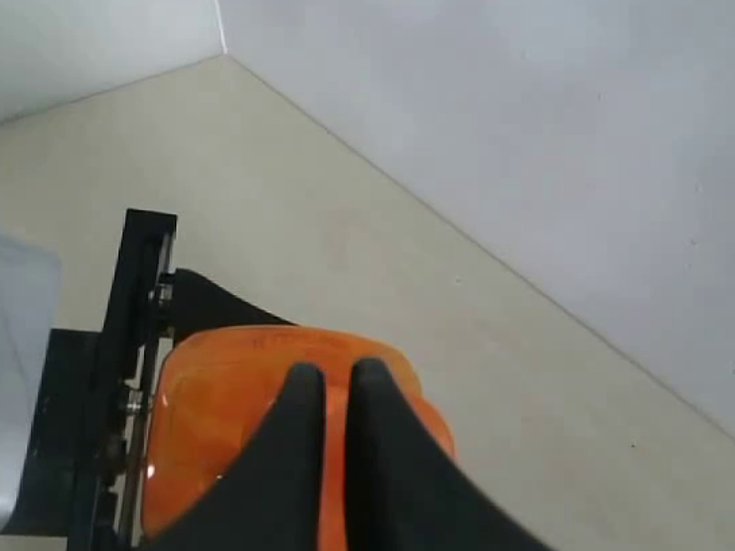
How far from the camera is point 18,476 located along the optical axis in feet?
0.646

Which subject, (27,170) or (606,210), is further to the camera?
(27,170)

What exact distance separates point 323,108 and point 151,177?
196 millimetres

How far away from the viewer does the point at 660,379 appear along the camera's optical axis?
0.455 m

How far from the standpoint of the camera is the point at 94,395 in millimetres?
245

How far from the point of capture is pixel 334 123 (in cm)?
70.4

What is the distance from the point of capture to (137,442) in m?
0.256

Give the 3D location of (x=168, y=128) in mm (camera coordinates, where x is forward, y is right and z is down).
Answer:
(729, -222, -164)

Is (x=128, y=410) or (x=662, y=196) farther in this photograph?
(x=662, y=196)

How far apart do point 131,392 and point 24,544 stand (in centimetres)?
19.8

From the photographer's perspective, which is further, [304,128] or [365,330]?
[304,128]

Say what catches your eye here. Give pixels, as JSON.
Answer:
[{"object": "bottle", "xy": [233, 385]}]

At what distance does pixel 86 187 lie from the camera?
64.7 cm

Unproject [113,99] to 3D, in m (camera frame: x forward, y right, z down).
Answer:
(0.786, -0.307, -0.213)

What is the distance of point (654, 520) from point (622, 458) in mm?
39

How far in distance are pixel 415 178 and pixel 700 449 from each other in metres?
0.319

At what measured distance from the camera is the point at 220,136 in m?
0.712

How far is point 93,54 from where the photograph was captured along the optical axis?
2.521ft
